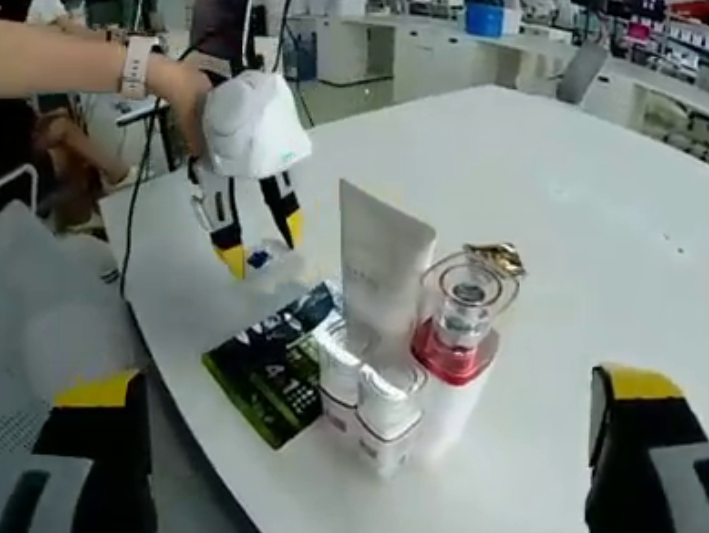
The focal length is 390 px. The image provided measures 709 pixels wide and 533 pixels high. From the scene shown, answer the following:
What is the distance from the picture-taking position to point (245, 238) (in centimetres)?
46.1

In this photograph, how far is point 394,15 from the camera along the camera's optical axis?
3.179 metres

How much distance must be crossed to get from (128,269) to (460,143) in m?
0.605

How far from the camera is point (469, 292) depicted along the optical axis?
0.162 meters

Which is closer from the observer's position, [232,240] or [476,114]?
[232,240]

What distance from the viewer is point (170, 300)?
14.75 inches

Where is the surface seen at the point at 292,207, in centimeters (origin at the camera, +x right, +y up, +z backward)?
(-6.0, 5.7, -36.7)

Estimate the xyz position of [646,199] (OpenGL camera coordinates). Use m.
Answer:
(0.514, 0.096, -0.528)

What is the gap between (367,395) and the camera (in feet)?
0.595

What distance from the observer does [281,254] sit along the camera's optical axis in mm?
408

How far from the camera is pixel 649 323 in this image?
0.326 m

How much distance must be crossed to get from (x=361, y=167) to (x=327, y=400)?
46.1cm

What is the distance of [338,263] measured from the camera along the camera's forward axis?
1.392 feet

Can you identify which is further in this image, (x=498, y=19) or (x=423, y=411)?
(x=498, y=19)

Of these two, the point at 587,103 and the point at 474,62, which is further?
the point at 474,62

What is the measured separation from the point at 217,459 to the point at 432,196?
1.425ft

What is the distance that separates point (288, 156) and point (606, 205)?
51.5 cm

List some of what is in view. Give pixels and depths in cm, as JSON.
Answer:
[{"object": "packet", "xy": [268, 367], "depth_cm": 31.5}, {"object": "pink-collared bottle", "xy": [456, 338], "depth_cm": 17.0}, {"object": "white tube", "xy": [383, 261], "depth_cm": 18.2}]
